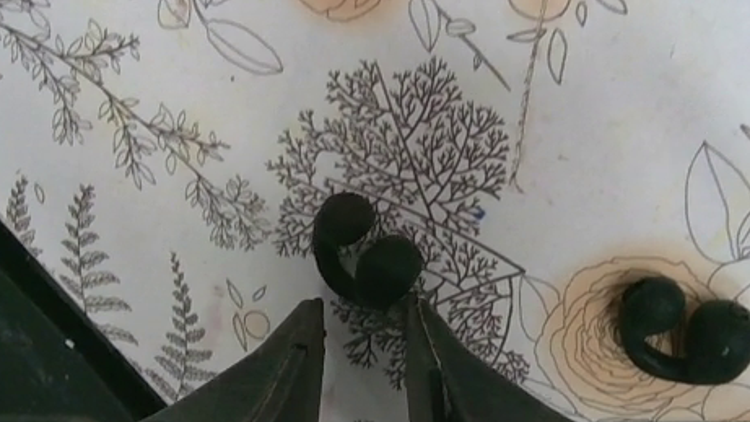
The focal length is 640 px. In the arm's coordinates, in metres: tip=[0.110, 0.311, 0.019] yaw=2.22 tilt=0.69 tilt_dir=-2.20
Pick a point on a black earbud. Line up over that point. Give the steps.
Black earbud: at (721, 334)
Going straight down, the gripper lands at: (366, 310)
Offset right in the image ≈ 0.075 m
Offset up in the image ≈ 0.003 m
Image right, in the arm's axes = (cos(yaw), sin(yaw)) = (cos(2.22), sin(2.22)) = (-0.605, 0.797)
Image up, in the arm's axes = (-sin(yaw), cos(yaw)) = (-0.797, -0.605)
Move = offset right × image right + offset up × image up = 0.075 × (-0.605, 0.797) + 0.003 × (-0.797, -0.605) = (-0.048, 0.058) m
Goal = tip + move = (0.110, 0.311) + (-0.048, 0.058) = (0.062, 0.369) m
Distance to move = √((-0.048)² + 0.058²) = 0.075 m
Lined up already (within 0.02 m)? 0.075 ≥ 0.02, so no
